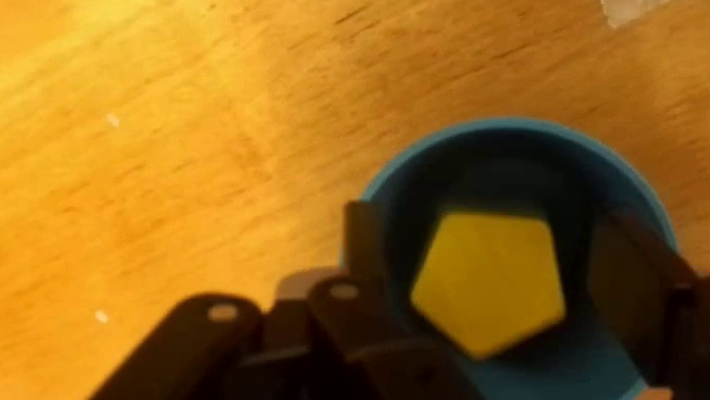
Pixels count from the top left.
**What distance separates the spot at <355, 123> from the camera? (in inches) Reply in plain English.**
Maybe 10 inches.

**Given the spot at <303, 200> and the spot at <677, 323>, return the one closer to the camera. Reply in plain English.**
That would be the spot at <677, 323>.

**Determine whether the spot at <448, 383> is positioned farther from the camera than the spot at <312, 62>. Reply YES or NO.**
NO

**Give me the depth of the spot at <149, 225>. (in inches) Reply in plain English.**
Depth: 11 inches.

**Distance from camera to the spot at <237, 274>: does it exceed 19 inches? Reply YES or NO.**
NO

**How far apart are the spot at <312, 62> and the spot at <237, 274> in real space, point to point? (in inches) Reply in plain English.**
Just about 3 inches.

